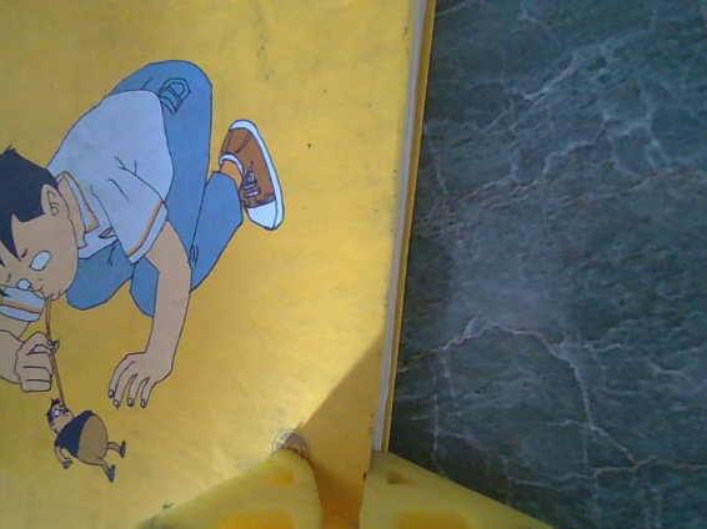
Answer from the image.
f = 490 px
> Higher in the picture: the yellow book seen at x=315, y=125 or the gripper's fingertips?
the yellow book seen at x=315, y=125
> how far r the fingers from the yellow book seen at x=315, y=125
around 66 millimeters
